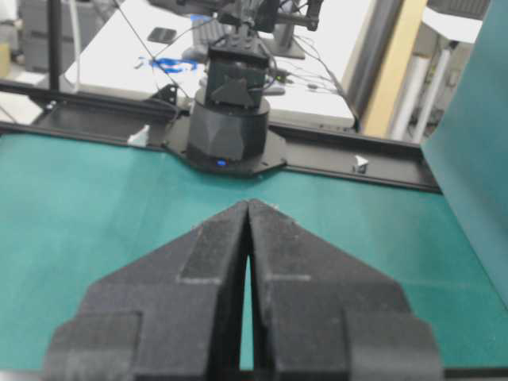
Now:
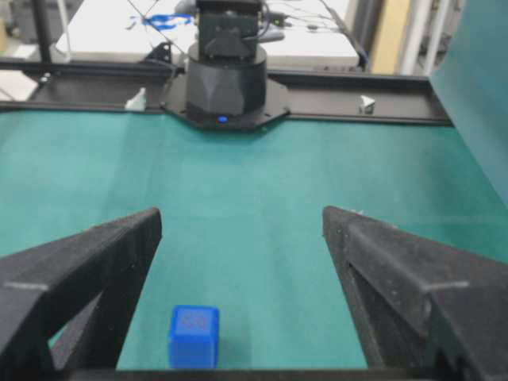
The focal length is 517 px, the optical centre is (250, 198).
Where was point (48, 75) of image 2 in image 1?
[54, 103]
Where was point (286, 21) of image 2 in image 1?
[287, 78]
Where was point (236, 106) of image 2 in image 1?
[235, 152]
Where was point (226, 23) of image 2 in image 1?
[235, 73]
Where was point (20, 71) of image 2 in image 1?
[26, 96]
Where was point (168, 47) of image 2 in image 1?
[175, 89]
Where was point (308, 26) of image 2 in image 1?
[308, 85]
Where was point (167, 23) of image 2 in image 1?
[173, 67]
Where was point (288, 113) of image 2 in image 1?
[285, 164]
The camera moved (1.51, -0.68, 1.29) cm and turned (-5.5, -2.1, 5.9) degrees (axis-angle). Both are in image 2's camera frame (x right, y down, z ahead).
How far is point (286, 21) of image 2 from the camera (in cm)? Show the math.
Same point in image 1: (287, 78)
Lens distortion: small
Corrected for the turn = (287, 78) rotated by (5.5, 2.1, -5.9) degrees = (292, 20)
Disparity in x = 292 - 286 = 6 px, too small to triangulate
Depth by eye ≈ 116.9 cm
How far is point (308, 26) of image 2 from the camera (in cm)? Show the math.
Same point in image 1: (308, 85)
Lens distortion: small
Corrected for the turn = (308, 85) rotated by (5.5, 2.1, -5.9) degrees = (314, 25)
Disparity in x = 314 - 308 = 6 px, too small to triangulate
Depth by eye ≈ 114.6 cm
